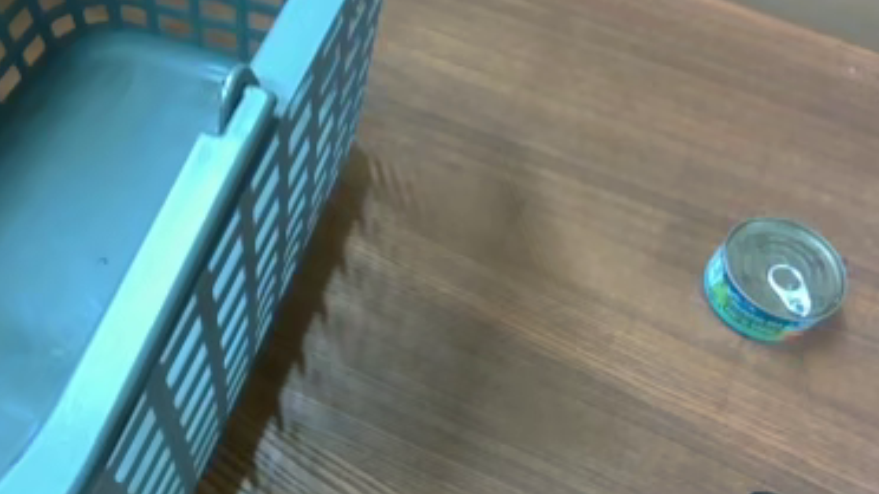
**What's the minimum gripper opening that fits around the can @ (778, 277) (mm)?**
approx. 82mm

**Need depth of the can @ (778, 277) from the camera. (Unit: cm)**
approx. 46.8cm

